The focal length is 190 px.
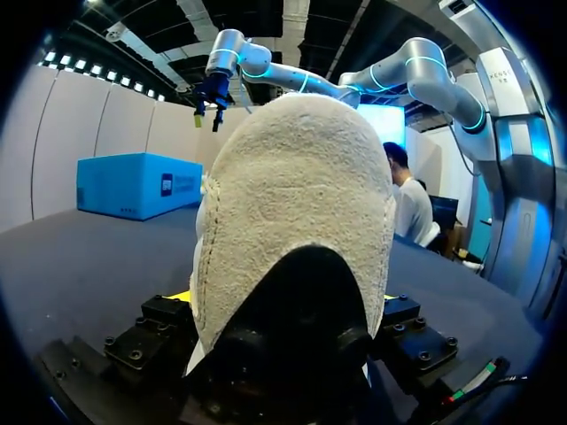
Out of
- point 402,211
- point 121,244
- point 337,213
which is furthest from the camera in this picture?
point 402,211

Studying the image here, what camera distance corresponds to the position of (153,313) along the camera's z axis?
57 millimetres

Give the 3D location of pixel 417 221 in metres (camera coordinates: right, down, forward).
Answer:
(0.708, 0.026, 0.792)

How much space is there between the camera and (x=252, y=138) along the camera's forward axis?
0.06m

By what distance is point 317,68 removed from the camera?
3.42 meters

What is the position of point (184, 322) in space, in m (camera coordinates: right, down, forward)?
(-0.041, 0.045, 0.063)

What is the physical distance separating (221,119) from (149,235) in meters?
0.45

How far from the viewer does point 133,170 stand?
0.935 ft

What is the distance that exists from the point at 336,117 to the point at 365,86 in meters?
0.70

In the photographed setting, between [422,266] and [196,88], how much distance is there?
728 mm

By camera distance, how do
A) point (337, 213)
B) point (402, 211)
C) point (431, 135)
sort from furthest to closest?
point (431, 135) → point (402, 211) → point (337, 213)

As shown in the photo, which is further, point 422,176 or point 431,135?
point 431,135

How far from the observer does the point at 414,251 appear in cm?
32.8

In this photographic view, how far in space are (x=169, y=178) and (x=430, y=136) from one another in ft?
13.35

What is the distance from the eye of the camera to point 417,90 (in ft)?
0.92

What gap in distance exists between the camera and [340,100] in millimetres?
593

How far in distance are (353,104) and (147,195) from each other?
0.75 m

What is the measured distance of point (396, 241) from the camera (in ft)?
1.32

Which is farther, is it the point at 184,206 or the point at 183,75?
the point at 183,75

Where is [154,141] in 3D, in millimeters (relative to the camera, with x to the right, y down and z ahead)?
(-1656, -984, 1883)

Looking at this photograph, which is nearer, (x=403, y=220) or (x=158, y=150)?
(x=403, y=220)

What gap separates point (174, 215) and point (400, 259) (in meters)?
0.49

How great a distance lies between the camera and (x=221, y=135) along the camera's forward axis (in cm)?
236.6
